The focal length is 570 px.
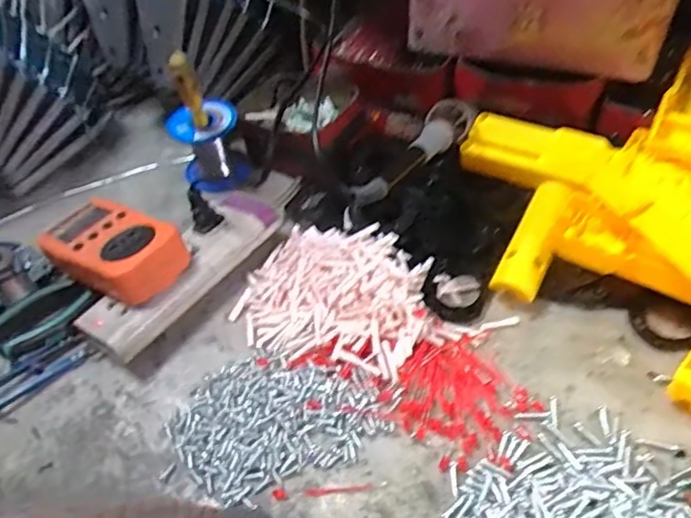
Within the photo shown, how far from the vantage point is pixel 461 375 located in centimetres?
39.8

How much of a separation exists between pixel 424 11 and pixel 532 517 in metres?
0.407

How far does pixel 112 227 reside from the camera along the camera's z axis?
43.9 cm

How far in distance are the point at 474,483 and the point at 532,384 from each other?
0.275 feet

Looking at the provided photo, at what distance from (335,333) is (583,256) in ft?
0.624

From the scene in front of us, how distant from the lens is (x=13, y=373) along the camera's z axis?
1.379 ft

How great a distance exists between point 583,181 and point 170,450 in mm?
355

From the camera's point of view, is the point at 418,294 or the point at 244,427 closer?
the point at 244,427

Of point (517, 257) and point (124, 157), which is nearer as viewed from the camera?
point (517, 257)

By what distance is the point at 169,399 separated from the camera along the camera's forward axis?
40.6cm

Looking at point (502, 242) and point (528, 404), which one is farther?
point (502, 242)

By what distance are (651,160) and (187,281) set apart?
366 mm

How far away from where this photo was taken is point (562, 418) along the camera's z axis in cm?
37.5

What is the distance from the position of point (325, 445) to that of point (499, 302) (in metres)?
0.174

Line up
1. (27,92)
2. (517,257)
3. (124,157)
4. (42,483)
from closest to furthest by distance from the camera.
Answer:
1. (42,483)
2. (517,257)
3. (27,92)
4. (124,157)

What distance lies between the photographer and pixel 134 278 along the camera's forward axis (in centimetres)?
40.6

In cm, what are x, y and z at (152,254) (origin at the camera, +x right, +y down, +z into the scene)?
(-13.4, -0.3, 39.8)

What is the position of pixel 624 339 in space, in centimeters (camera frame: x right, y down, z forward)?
(20.3, 5.9, 41.3)

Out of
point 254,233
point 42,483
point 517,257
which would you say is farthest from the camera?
point 254,233

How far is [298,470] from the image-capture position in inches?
14.38

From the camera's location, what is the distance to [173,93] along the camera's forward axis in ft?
2.010

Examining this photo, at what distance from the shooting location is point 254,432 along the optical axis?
377 mm

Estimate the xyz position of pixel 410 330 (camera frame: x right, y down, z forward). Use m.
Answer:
(0.047, 0.052, 0.414)
